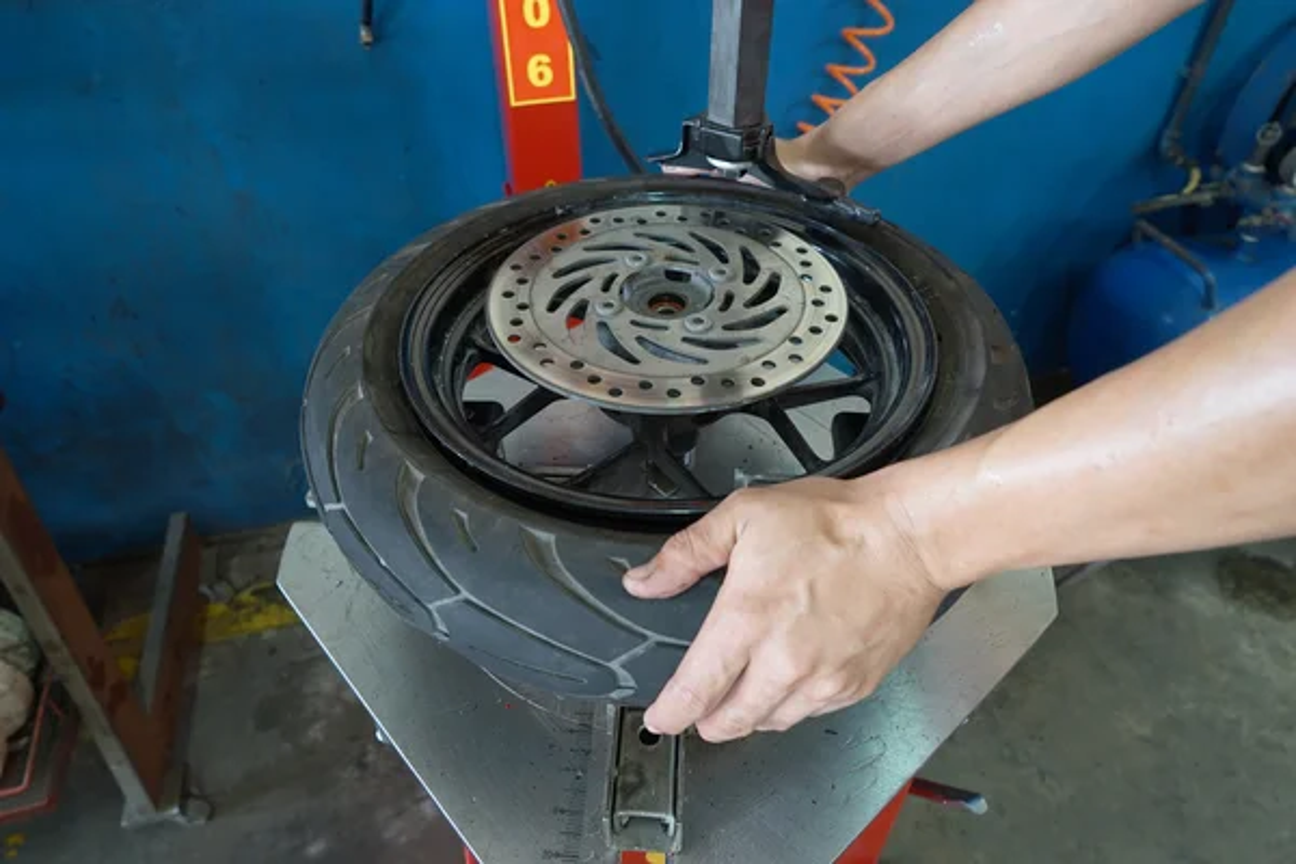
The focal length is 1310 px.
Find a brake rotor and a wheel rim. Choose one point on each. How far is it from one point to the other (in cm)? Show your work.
Brake rotor: at (668, 309), depth ≈ 114.4 cm
Wheel rim: at (677, 435), depth ≈ 114.1 cm
Difference in the image plane ≈ 11.0 cm
Depth difference = 114.4 - 114.1 = 0.3 cm
Straight-line distance = √(difference in the image plane² + depth difference²) = √(11.0² + 0.3²) = 11.0 cm
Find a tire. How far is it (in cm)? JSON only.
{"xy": [536, 554], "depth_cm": 89.6}
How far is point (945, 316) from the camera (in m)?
1.09
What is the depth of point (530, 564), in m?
0.89
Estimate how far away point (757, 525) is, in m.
0.87
